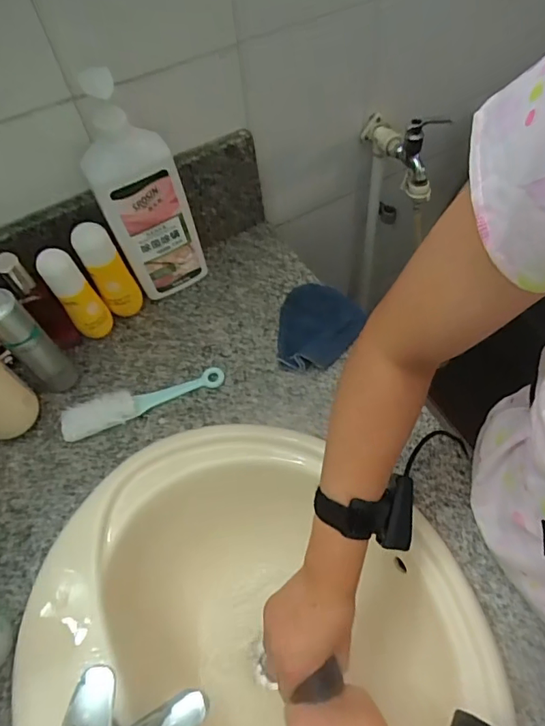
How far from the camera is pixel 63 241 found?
629mm

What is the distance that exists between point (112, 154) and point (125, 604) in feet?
1.51

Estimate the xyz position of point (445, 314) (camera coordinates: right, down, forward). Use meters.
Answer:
(0.115, -0.032, 0.321)

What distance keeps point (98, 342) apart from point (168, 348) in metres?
0.09

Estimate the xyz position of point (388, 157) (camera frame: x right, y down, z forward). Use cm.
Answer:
(18.4, -32.2, 77.9)

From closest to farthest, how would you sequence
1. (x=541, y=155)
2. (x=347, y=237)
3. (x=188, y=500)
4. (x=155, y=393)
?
(x=541, y=155)
(x=188, y=500)
(x=155, y=393)
(x=347, y=237)

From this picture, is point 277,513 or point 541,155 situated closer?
point 541,155

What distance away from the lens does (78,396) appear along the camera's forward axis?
2.155 feet

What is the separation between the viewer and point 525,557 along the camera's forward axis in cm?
43.9

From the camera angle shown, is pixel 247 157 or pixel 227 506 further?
pixel 247 157

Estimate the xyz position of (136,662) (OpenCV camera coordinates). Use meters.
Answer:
(-0.135, 0.300, 0.507)

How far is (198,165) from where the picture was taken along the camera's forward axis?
64.8 cm

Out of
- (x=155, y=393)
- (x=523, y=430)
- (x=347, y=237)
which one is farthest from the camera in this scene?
(x=347, y=237)

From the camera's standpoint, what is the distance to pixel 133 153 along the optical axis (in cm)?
54.3

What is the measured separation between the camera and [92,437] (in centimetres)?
62.5

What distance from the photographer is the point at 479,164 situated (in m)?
0.27

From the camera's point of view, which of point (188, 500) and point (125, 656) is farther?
point (188, 500)

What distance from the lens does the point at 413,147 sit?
0.71 meters

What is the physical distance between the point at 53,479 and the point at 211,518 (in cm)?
19.0

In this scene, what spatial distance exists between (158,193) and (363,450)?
1.240 feet

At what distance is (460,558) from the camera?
51.8 cm

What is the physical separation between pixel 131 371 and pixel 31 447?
14.6 centimetres

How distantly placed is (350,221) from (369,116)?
0.20m
